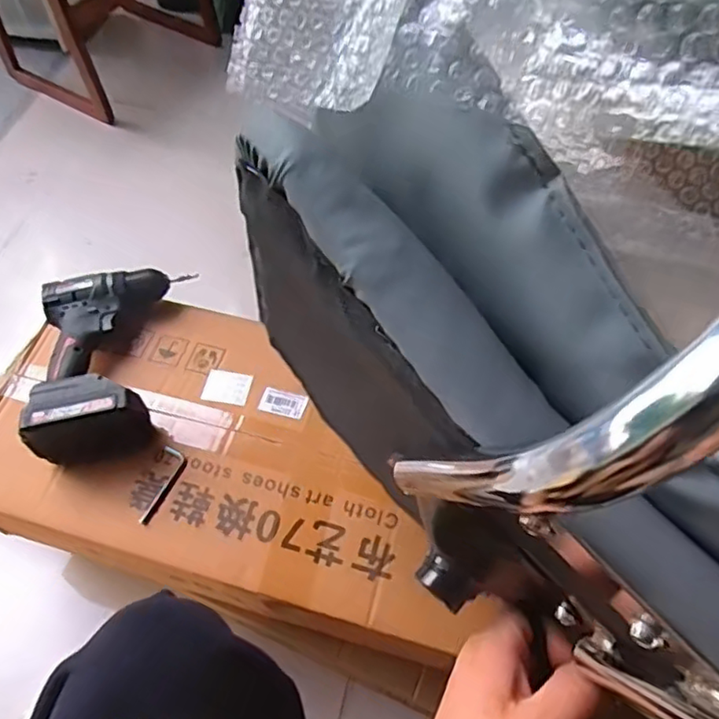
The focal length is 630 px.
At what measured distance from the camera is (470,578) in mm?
342

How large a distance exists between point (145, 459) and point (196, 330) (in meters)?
0.167

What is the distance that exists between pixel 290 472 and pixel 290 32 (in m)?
0.464

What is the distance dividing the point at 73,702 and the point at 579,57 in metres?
0.390

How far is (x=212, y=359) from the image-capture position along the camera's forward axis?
719mm

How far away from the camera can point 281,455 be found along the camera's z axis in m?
0.649

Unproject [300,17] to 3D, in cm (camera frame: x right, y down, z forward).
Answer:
(-2.3, -13.1, 24.2)

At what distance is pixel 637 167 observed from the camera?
0.265 meters

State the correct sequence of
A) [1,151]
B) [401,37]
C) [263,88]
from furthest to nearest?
1. [1,151]
2. [263,88]
3. [401,37]

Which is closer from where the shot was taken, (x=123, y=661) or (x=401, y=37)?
(x=401, y=37)

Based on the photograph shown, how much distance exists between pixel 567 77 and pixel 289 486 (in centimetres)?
51.4

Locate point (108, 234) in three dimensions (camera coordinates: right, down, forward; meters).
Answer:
(-0.573, -0.283, 1.416)

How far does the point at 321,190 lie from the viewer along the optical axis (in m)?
0.217

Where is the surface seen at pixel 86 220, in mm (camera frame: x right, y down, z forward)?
(-641, -325, 1458)

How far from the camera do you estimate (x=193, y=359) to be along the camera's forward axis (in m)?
0.720

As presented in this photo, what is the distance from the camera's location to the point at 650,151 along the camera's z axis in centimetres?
26.2

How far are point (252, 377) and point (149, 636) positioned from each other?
0.354 metres

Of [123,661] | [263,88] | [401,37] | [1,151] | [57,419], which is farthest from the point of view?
[1,151]

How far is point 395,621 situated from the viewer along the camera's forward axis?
57.1 centimetres

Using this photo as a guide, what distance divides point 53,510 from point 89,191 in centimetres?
99.2

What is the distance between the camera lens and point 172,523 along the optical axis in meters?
0.619

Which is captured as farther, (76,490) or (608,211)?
(76,490)

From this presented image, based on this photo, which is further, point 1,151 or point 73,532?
point 1,151
